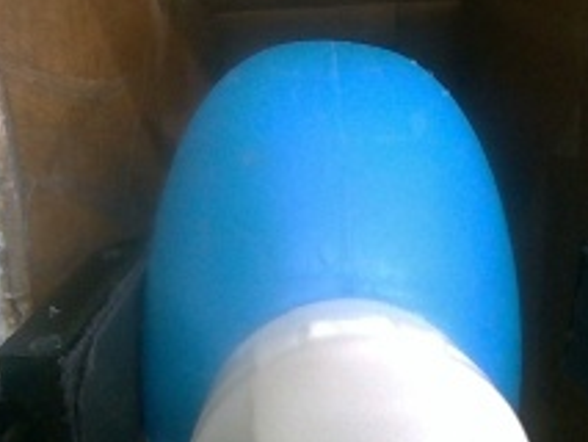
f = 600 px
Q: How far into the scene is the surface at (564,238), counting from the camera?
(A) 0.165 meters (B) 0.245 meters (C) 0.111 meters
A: (C) 0.111 meters
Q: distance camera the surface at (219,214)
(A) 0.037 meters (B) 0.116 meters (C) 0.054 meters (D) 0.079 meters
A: (D) 0.079 meters
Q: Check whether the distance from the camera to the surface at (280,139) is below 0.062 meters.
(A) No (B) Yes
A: (A) No
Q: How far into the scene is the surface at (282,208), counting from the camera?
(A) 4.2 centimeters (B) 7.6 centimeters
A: (B) 7.6 centimeters
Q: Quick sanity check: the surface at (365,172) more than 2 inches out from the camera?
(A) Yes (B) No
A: (A) Yes
